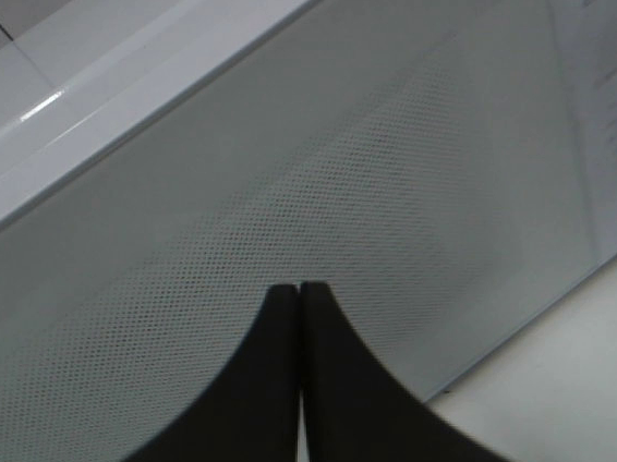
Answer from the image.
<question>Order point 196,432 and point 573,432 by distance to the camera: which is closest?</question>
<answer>Point 196,432</answer>
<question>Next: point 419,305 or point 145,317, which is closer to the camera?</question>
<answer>Point 145,317</answer>
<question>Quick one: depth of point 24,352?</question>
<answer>19.0 cm</answer>
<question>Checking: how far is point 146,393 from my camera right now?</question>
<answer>22.4 cm</answer>
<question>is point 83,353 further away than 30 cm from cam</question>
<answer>No</answer>
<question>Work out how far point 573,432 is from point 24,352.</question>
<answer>27.4 cm</answer>
